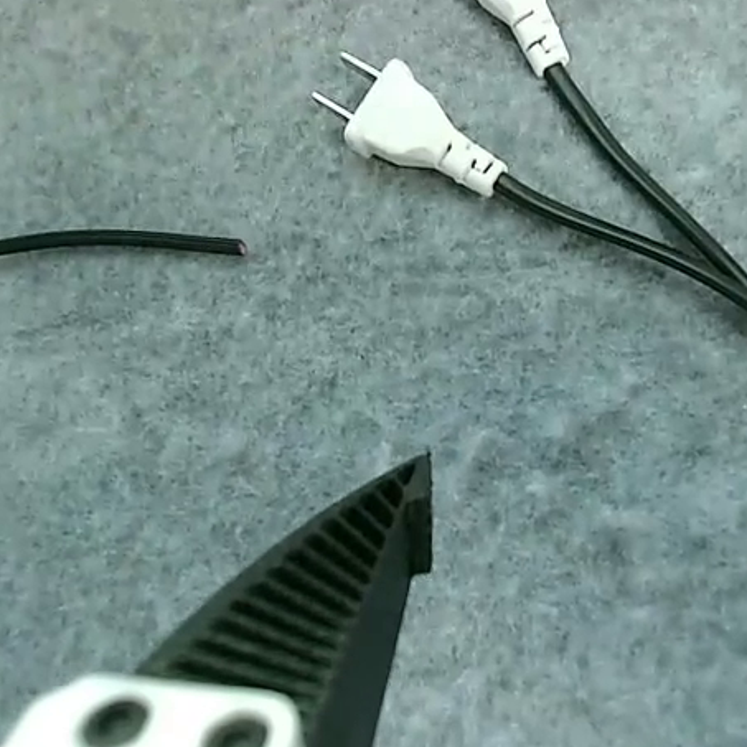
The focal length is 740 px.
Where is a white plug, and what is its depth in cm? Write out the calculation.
Location: (401, 126)
Edges: (383, 158), (438, 103)
Apparent size = sqrt((438 - 383)**2 + (158 - 103)**2) = 78 px
Physical size ~ 1.9 cm
Distance from the camera = focal length * physical size / apparent size = 740 * 1.9 / 78 = 18.0 cm
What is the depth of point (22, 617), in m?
0.188
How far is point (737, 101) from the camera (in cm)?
17.9
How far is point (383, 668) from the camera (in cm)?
10.5
